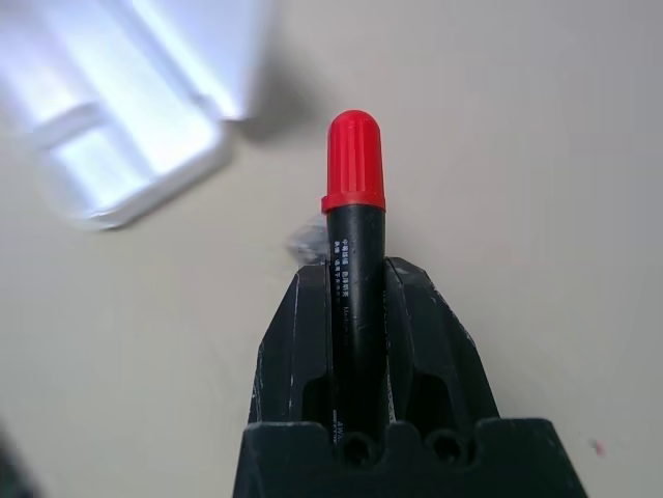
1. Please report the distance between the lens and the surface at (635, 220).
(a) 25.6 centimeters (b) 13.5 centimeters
a
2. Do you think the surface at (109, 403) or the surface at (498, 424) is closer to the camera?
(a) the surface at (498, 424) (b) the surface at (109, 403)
a
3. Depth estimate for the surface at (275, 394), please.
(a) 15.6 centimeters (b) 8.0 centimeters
b
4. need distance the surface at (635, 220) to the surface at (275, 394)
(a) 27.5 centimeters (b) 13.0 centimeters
a
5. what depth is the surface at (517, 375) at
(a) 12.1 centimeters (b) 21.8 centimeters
b
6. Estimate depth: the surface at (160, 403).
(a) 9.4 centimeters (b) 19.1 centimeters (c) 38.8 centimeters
b
